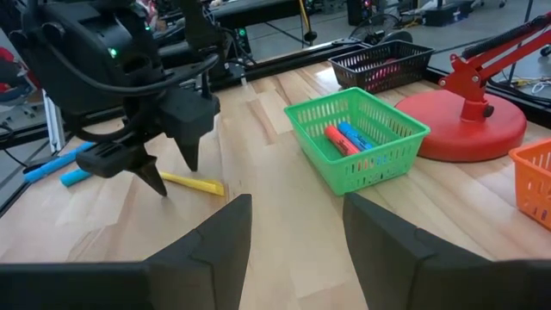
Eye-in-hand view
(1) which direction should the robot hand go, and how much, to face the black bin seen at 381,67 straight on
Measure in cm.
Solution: Right 17.6 centimeters, then up 3.3 centimeters
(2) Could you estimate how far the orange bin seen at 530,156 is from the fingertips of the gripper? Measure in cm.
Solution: About 23.8 centimeters
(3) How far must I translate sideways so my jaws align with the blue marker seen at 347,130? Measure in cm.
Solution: Right 9.0 centimeters
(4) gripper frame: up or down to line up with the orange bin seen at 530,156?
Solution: Down
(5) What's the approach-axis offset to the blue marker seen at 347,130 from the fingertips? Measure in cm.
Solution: About 27.2 centimeters
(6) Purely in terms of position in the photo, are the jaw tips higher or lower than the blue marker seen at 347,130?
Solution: Lower
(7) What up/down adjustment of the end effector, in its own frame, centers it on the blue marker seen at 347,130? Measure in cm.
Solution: Down 4.3 centimeters
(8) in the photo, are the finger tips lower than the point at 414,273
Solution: No
